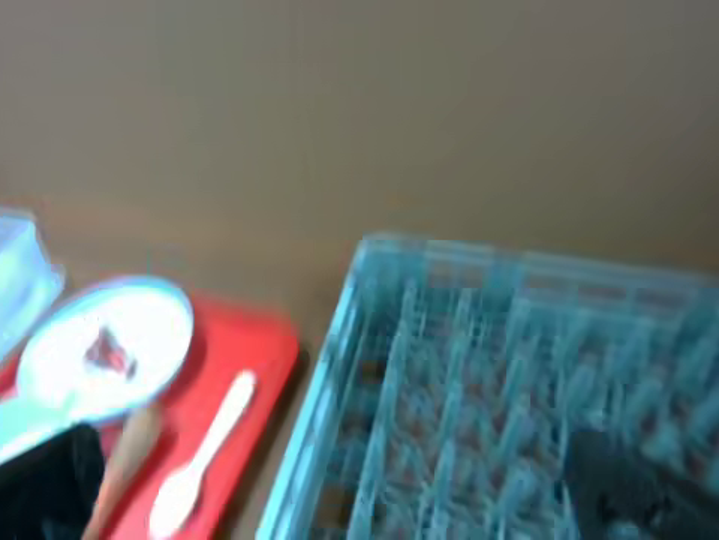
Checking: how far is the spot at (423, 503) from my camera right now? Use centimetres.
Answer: 40.5
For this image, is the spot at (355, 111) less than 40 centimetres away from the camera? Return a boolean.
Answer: False
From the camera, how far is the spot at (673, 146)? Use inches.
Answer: 19.0
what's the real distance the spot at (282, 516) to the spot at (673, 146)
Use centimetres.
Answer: 48.4
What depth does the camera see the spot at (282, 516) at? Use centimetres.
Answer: 34.2
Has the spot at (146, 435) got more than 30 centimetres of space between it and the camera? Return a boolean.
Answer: True
